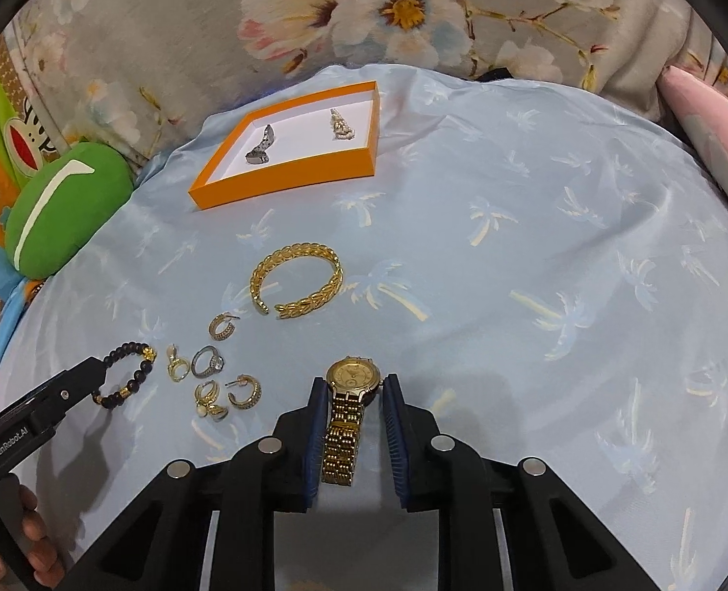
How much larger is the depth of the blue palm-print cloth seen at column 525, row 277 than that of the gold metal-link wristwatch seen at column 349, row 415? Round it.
4 centimeters
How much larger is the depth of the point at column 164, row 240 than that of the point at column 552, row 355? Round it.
16 centimeters
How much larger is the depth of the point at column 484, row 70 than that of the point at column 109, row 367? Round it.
22 centimeters
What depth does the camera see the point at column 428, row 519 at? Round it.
9 centimeters
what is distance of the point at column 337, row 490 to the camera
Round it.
10 centimeters
